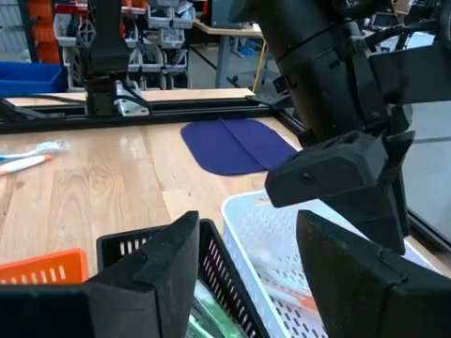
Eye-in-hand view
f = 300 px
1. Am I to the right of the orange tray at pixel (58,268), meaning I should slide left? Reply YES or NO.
YES
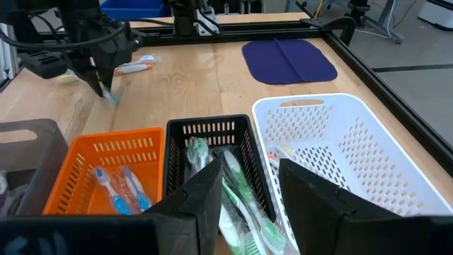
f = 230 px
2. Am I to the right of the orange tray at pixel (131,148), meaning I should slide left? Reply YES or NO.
YES
